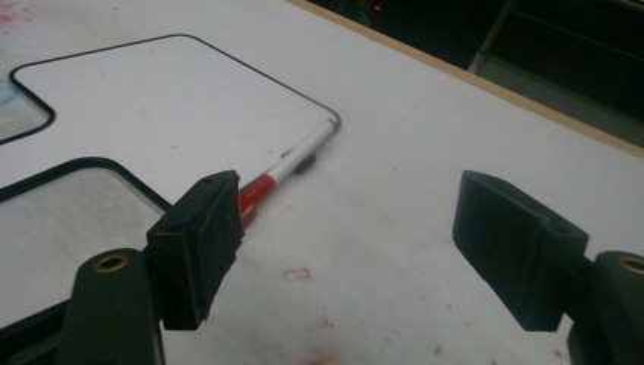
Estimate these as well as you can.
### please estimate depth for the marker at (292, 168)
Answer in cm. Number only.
22.2

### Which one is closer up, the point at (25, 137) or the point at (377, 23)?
point at (25, 137)

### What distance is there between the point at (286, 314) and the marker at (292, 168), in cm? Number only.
9.9

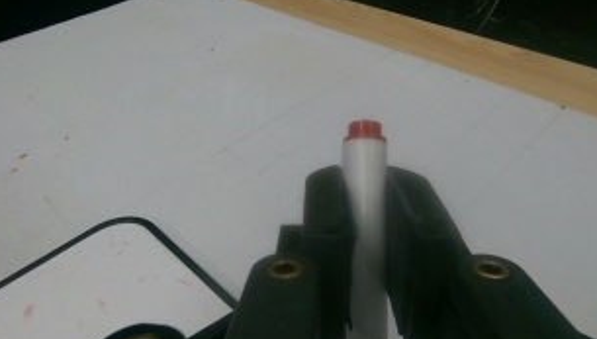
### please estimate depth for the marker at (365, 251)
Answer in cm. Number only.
9.3

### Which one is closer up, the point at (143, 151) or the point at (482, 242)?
point at (482, 242)

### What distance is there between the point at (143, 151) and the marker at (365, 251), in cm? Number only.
18.0

